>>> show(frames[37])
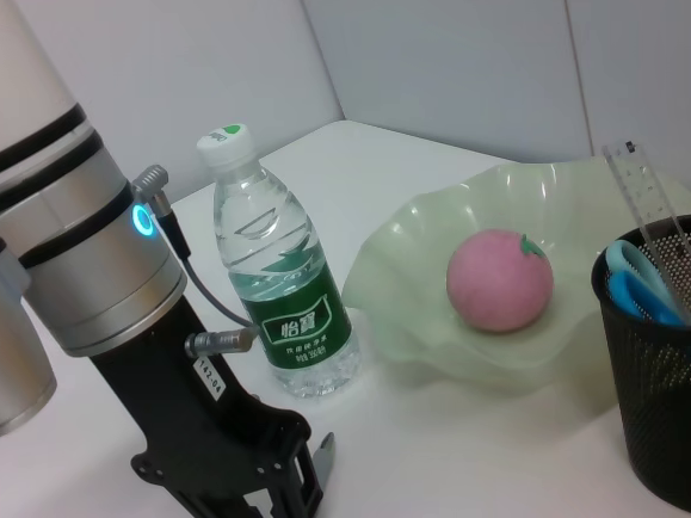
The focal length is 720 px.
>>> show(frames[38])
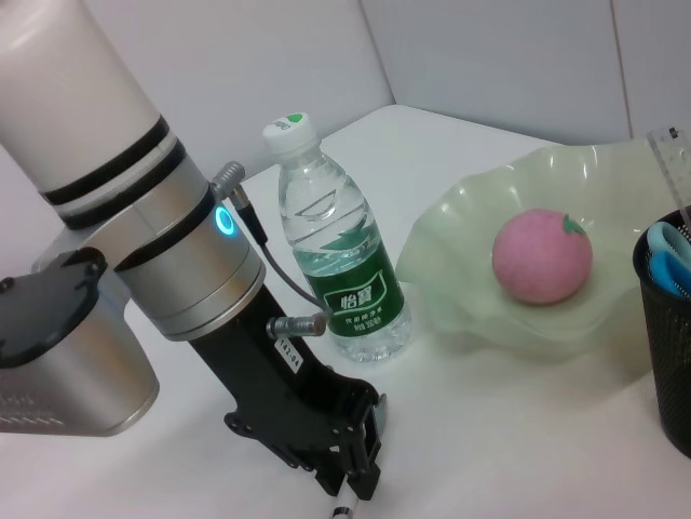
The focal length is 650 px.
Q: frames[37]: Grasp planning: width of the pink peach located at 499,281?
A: 6.3 centimetres
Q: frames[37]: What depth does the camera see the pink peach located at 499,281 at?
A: 42.8 centimetres
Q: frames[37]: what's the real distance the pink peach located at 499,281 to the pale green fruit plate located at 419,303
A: 7.3 centimetres
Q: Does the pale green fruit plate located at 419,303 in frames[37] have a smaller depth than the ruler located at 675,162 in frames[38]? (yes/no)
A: no
